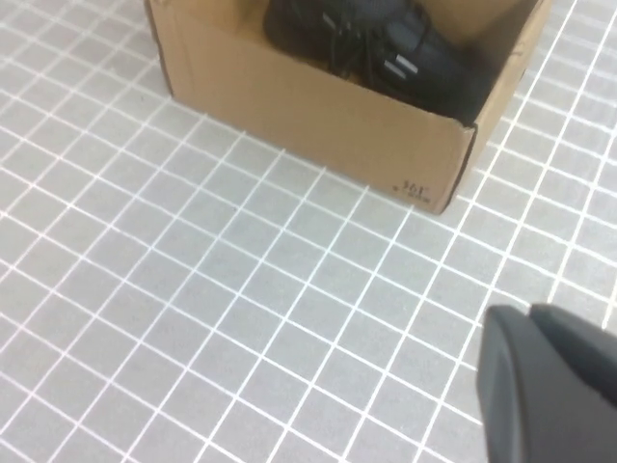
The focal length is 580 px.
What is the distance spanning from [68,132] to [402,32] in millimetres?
361

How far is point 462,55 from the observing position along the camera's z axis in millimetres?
616

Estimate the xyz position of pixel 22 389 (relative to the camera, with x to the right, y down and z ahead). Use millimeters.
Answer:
(-224, 122, 472)

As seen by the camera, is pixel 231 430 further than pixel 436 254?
No

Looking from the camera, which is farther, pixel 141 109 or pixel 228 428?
pixel 141 109

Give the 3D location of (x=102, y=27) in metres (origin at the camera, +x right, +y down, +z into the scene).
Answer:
(-0.235, -0.250, 0.695)

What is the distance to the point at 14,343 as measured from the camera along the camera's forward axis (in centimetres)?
49.3

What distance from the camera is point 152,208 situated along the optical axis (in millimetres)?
565

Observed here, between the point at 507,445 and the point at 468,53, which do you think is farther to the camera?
the point at 468,53

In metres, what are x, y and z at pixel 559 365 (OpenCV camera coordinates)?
(0.040, 0.020, 0.091)

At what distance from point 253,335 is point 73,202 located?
0.745 feet

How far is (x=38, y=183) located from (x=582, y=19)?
2.118 ft

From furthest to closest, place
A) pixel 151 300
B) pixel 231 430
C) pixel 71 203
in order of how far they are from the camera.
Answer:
pixel 71 203 → pixel 151 300 → pixel 231 430

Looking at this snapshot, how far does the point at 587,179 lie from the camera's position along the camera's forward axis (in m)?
0.581

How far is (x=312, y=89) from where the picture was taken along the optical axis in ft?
1.645

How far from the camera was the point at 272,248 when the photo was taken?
542 mm

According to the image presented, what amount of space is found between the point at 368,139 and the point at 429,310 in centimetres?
16.0

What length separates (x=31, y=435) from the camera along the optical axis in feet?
1.486

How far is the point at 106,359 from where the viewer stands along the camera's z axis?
48.6cm

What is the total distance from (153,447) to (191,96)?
1.152ft

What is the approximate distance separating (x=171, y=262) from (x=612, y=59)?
1.783 ft

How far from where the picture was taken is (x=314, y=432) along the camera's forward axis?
45.5 centimetres

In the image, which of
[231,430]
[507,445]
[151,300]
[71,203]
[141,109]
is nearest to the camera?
[507,445]
